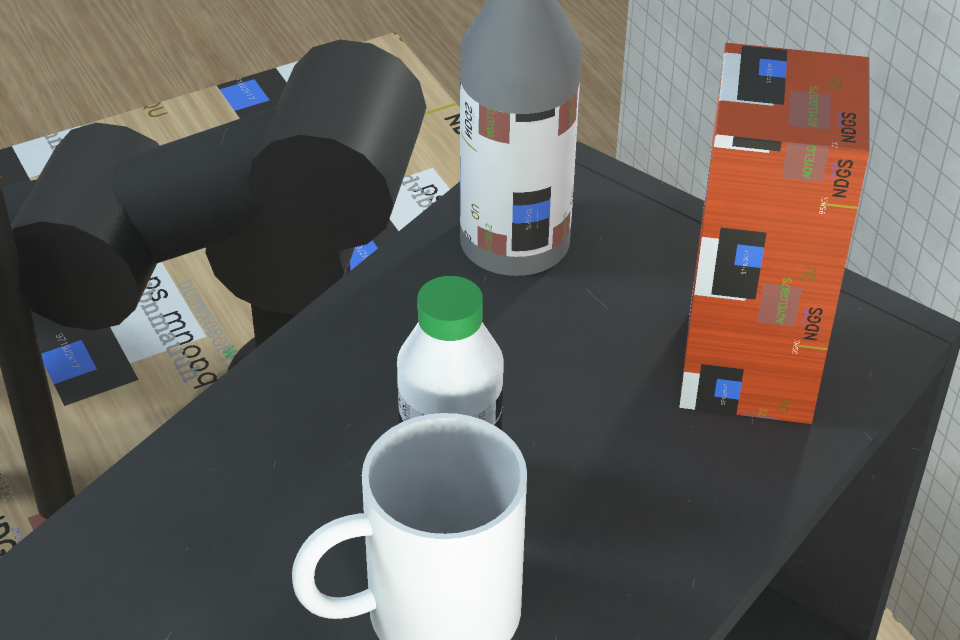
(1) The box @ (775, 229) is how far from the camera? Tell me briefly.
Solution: From the lens, the box @ (775, 229) is about 83.7 centimeters away.
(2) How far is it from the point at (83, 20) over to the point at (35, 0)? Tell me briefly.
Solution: Straight-line distance, the point at (83, 20) to the point at (35, 0): 10.2 centimeters.
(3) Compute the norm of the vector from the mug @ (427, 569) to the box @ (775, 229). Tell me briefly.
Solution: The distance separating the mug @ (427, 569) and the box @ (775, 229) is roughly 23.8 centimeters.
